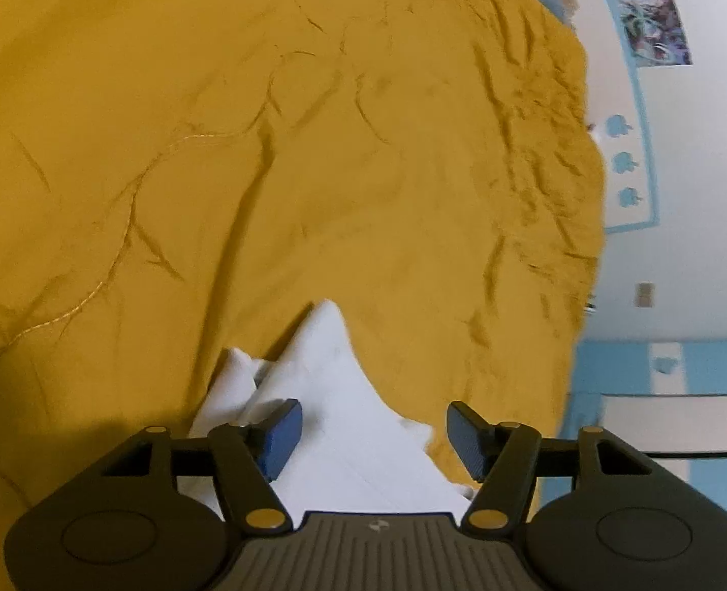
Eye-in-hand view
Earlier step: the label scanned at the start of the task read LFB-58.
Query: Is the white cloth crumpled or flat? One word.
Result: Crumpled
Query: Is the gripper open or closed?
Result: The gripper is open, with its two fingers apart.
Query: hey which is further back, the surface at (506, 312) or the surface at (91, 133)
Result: the surface at (506, 312)
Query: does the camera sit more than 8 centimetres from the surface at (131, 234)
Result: yep
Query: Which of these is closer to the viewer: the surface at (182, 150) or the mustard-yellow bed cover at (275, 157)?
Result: the surface at (182, 150)
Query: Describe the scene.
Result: A black gripper is held over a large, wrinkled mustard-yellow cloth, with a crumpled white cloth lying on it between and below the fingers. To the right is a pale wall with light blue sections and small blue motifs.
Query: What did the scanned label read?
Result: It read LFB-58.
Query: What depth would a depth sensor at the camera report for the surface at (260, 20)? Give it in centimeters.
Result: ~17.8 centimetres
